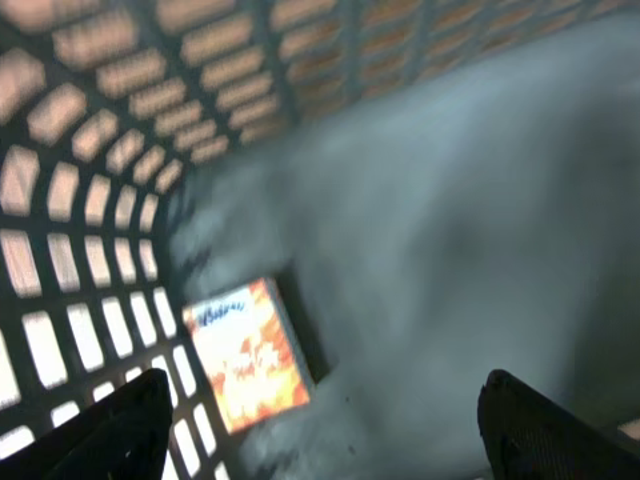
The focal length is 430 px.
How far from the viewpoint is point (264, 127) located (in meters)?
0.252

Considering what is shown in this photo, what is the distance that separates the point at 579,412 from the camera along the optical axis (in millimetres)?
262

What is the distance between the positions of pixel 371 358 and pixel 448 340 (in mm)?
49

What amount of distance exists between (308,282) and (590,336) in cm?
17.6

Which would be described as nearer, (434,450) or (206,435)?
(206,435)

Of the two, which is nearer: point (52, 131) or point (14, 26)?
point (14, 26)

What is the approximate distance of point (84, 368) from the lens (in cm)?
17.5

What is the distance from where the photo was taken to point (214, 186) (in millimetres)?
276

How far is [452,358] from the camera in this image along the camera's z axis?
265mm

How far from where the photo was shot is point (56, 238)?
0.182 meters

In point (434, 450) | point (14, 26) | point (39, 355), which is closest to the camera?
point (14, 26)

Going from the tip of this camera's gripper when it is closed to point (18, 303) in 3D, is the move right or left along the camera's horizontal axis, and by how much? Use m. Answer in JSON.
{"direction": "left", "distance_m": 0.108}

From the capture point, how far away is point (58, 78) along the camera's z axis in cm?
14.9

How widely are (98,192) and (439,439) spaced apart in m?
0.237

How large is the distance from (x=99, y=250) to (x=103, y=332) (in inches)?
1.61

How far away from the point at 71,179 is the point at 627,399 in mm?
328

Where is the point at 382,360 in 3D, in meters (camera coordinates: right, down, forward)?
(0.038, 0.074, 0.267)

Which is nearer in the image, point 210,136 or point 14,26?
point 14,26

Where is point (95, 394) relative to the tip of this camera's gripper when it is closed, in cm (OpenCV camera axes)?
(-9.1, 2.9, 8.1)

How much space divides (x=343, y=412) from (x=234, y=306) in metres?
0.097

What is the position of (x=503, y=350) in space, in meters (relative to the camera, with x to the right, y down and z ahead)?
(0.112, 0.067, 0.264)

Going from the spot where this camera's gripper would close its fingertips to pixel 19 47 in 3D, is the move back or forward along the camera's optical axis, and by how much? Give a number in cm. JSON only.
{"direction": "forward", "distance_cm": 3.6}

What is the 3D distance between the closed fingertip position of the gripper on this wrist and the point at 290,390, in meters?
0.151

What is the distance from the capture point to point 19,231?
0.535 feet

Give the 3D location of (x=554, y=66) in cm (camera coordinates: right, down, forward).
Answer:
(15.0, -11.1, 27.4)

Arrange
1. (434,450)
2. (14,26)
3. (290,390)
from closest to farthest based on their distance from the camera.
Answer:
(14,26) < (290,390) < (434,450)

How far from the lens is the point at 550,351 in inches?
10.36
